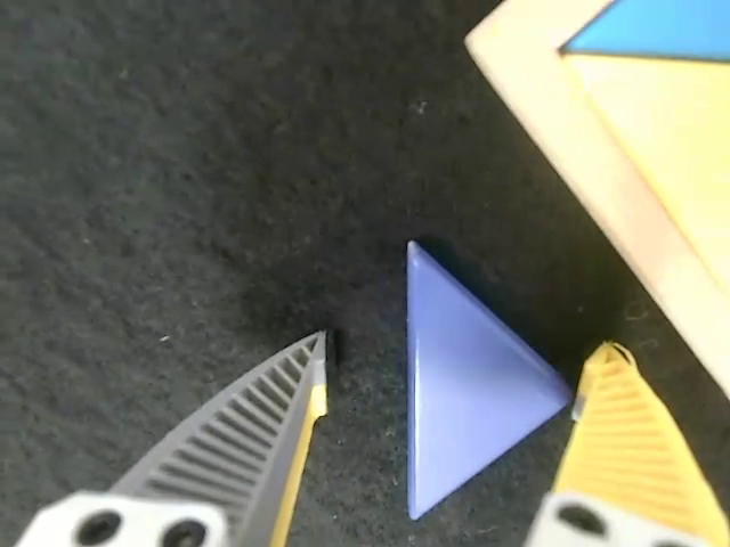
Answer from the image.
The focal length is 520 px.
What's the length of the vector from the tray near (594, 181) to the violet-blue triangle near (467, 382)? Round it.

It's about 4 cm.

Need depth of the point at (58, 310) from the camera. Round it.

About 11 cm from the camera.

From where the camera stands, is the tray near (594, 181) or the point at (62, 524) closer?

The point at (62, 524) is closest.

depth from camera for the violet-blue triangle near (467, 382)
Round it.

10 cm, roughly.

